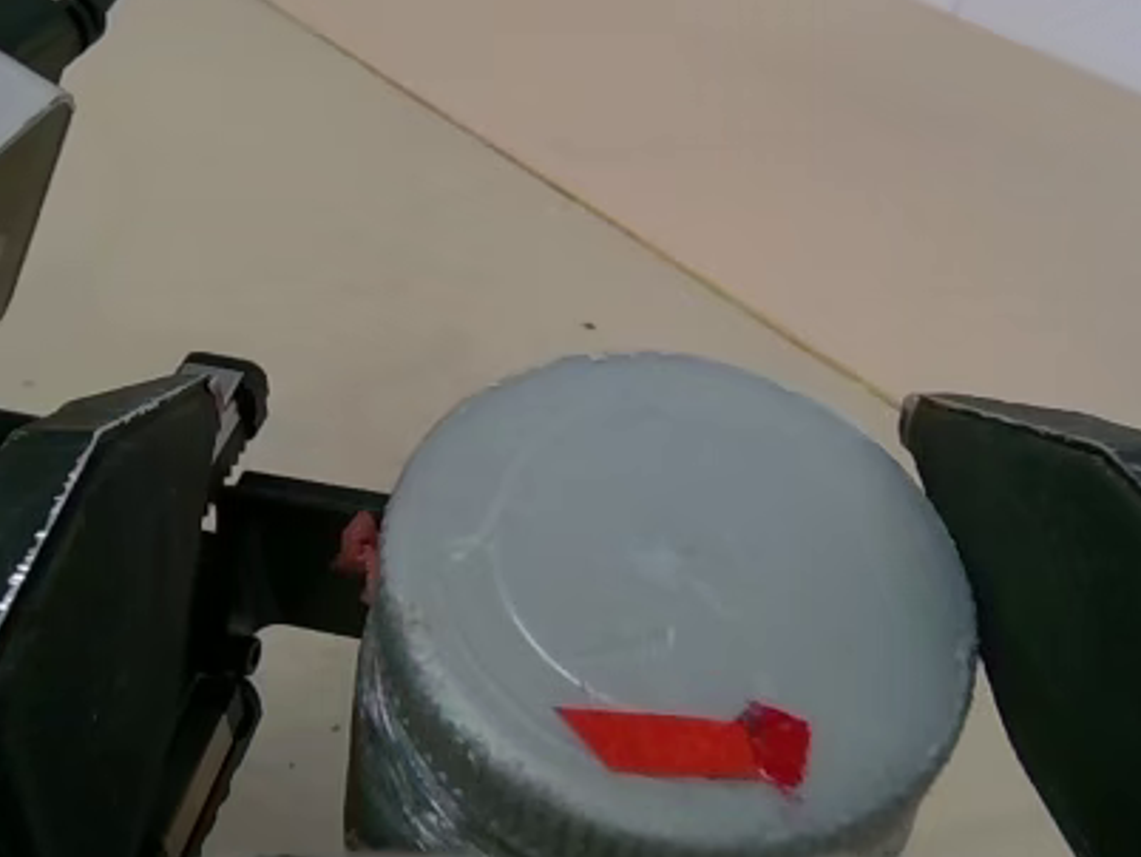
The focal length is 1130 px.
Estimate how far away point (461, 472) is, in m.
0.088
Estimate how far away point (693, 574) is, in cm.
8.2
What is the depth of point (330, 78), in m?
0.490
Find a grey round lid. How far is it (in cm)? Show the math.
Location: (637, 532)
Edges: (378, 588), (971, 665)
Size in pixels = √((971 − 378)² + (665 − 588)²) = 598 px
Real size ≈ 4.3 cm
Depth = focal length × real size ÷ size in pixels = 1130 × 4.3 ÷ 598 = 8.1 cm
